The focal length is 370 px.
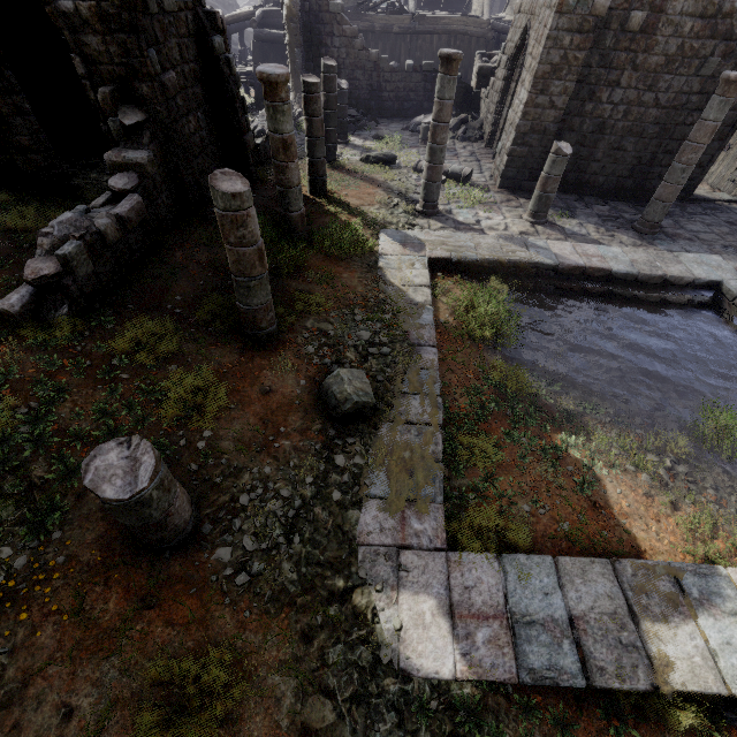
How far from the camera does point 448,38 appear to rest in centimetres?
2269

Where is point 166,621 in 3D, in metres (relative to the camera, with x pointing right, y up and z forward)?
(-2.03, -2.54, 3.71)

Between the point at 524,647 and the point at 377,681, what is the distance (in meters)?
1.61

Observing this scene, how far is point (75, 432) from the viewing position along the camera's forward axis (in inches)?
181

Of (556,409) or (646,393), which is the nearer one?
(556,409)

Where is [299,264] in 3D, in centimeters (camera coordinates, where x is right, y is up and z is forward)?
(-152, 232, 820)

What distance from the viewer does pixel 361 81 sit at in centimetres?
1939

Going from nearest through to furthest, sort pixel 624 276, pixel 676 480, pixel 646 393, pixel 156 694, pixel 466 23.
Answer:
pixel 156 694
pixel 676 480
pixel 646 393
pixel 624 276
pixel 466 23

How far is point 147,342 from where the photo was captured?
567 cm

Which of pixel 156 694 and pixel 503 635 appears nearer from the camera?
pixel 156 694

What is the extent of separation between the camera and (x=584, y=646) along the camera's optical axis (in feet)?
13.0

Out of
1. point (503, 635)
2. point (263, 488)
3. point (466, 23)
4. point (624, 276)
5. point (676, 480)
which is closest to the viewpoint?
point (503, 635)

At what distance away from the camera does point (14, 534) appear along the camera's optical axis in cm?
387

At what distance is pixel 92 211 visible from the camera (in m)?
6.26

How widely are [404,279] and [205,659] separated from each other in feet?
24.8

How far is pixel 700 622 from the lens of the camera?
4.09 meters

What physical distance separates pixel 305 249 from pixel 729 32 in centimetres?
1367

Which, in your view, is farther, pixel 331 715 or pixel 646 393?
pixel 646 393

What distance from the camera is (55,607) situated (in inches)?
138

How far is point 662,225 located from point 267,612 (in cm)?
1539

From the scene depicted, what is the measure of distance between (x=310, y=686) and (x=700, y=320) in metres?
11.1

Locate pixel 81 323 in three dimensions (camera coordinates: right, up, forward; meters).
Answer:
(-4.27, 0.68, 5.48)

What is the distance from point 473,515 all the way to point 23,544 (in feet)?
16.9
